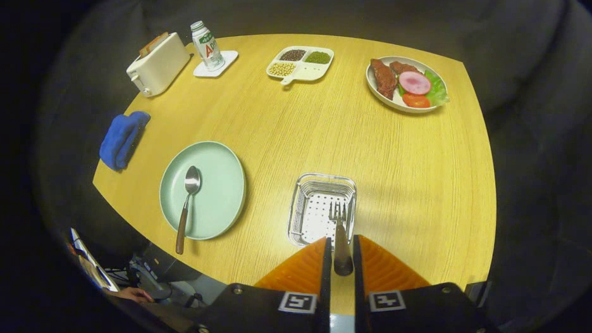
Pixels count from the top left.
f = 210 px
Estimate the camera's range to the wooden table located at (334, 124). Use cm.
Depth: 39 centimeters.

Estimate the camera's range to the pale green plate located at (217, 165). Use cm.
Depth: 38 centimeters.

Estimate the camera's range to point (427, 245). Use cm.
Depth: 26 centimeters.

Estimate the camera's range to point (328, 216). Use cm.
Depth: 31 centimeters.

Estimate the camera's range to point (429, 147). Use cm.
Depth: 33 centimeters.

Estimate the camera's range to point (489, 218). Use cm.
Depth: 24 centimeters.

